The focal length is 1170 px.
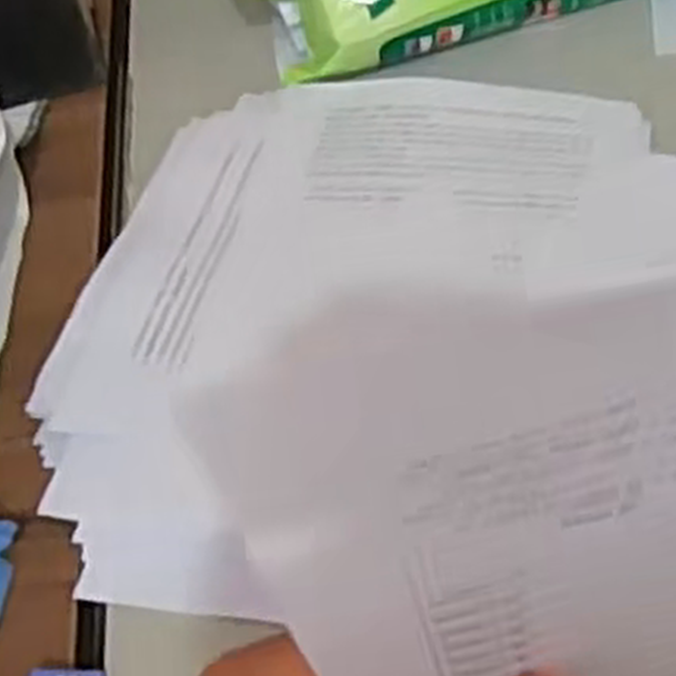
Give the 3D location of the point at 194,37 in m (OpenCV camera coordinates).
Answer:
(-0.096, -0.204, 0.794)

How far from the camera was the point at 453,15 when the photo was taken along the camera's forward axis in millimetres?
705

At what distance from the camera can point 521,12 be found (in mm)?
722

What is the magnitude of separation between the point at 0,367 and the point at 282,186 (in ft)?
0.567

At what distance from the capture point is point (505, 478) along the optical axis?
0.189 metres

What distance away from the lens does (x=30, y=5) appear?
756mm

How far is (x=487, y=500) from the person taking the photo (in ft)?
0.628

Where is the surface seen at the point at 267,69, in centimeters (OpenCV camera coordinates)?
(-4.6, -17.7, 77.0)

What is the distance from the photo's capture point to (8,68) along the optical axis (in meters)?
0.779

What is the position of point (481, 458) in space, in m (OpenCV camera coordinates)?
(0.023, 0.019, 0.186)

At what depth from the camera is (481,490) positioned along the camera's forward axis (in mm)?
190

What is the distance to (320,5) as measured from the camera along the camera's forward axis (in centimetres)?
69.7

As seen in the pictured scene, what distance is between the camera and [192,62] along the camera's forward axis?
0.781m
